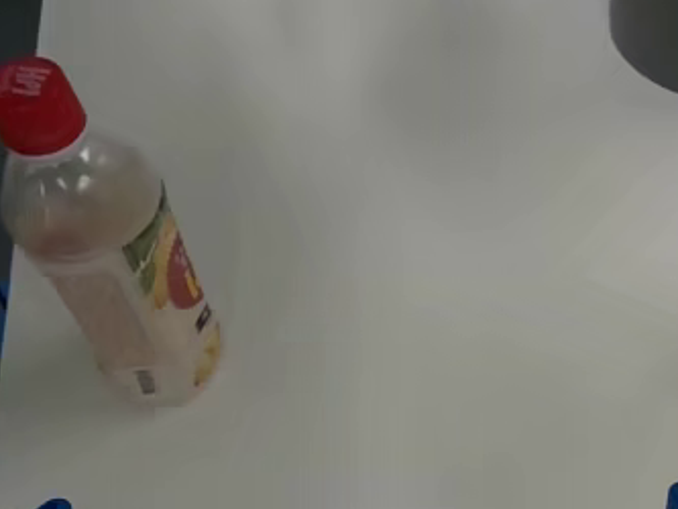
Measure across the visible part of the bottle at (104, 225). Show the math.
Actual size ≈ 6.1 cm
Edge pixels: (41, 269), (162, 186)
Size in the image = √((162 − 41)² + (269 − 186)²) = 147 px
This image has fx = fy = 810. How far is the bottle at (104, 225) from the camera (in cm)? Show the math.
Depth = focal length × actual size / size in the image = 810 × 6.1 / 147 = 33.6 cm
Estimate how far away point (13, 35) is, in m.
1.802
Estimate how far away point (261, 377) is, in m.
0.454
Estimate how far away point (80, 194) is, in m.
0.317
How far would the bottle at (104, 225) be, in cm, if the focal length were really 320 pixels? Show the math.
Depth = focal length × actual size / size in the image = 320 × 6.1 / 147 = 13.3 cm
